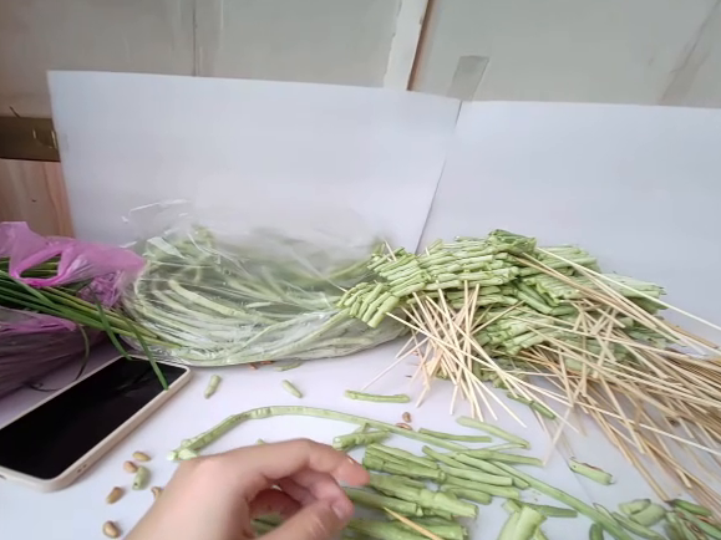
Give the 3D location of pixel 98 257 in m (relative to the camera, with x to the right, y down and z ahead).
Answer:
(-0.251, -0.018, 0.337)

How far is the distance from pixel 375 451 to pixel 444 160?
0.433m

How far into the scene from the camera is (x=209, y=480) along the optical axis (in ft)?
0.427

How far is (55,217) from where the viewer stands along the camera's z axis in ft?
1.787

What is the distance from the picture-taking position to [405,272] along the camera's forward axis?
1.365ft

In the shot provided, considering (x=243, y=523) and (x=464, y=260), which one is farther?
(x=464, y=260)

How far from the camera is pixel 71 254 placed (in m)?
0.316

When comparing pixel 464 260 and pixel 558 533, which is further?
pixel 464 260

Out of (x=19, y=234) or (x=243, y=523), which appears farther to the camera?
(x=19, y=234)

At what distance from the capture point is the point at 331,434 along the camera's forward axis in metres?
0.284

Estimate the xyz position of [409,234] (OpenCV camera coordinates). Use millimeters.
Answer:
(58, -59, 534)

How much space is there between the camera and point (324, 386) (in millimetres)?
353

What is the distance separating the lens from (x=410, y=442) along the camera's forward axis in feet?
0.946

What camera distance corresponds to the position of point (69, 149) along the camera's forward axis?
1.603 feet

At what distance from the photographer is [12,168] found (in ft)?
1.697

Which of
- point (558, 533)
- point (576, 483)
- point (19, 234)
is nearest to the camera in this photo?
point (558, 533)

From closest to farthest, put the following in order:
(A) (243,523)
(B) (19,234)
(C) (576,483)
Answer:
(A) (243,523)
(C) (576,483)
(B) (19,234)

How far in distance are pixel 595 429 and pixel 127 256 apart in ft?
1.555

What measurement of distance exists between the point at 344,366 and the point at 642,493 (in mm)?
250

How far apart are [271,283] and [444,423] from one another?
0.254 metres

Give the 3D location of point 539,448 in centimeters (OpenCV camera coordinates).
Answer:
(13.7, 18.7, 31.4)

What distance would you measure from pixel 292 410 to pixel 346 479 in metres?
0.148

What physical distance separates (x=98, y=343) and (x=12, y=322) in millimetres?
97
